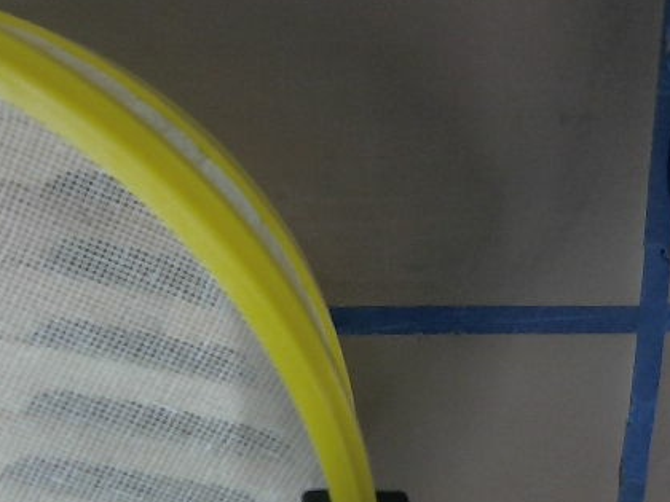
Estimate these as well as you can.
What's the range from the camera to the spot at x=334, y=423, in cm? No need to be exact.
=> 12 centimetres
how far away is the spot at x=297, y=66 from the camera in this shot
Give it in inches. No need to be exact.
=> 9 inches
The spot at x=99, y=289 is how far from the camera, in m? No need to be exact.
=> 0.14 metres
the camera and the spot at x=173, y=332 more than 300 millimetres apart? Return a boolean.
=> false
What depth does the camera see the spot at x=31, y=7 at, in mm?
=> 227 millimetres
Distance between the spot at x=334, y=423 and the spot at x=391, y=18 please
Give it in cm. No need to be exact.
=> 16 centimetres
